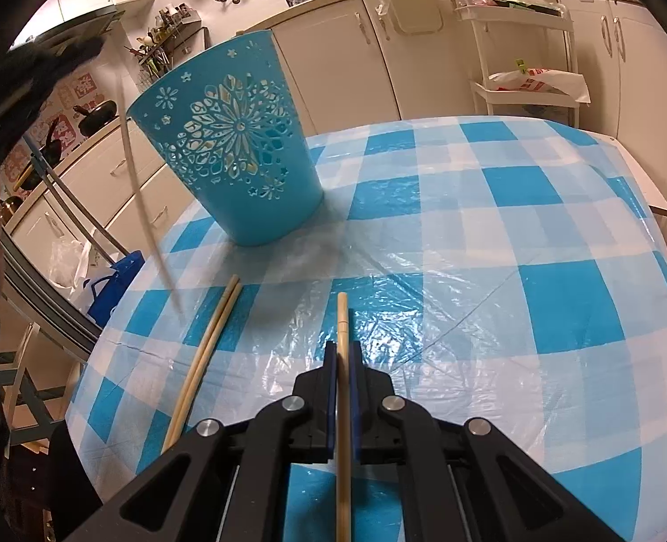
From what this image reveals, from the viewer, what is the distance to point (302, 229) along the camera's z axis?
0.735ft

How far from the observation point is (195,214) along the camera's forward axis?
0.339 metres

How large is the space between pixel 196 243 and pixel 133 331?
0.121 metres

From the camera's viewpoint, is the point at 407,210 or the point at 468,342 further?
the point at 407,210

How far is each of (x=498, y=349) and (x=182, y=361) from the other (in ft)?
0.661

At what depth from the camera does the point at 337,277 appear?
17.6 centimetres

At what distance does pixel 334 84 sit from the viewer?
3.025ft

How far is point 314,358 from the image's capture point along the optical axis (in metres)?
0.141

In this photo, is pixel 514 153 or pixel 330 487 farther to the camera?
pixel 514 153

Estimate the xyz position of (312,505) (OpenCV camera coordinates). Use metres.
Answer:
(-0.011, 0.103, 0.087)

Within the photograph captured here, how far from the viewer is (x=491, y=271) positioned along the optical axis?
0.137 meters

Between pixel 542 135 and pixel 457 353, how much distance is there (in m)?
0.271

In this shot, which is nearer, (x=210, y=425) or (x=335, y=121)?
(x=210, y=425)

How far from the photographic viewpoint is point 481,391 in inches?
3.86

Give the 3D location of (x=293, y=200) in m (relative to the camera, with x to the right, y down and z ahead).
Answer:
(-0.032, -0.057, 0.216)

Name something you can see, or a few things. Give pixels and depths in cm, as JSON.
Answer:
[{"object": "blurred chopstick", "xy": [139, 199], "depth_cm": 104.1}, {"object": "blue basket", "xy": [235, 155], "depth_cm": 16.6}, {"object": "checked tablecloth", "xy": [475, 252], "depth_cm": 15.0}]

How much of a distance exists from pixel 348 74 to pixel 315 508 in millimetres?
1187

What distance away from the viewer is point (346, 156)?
0.964 feet
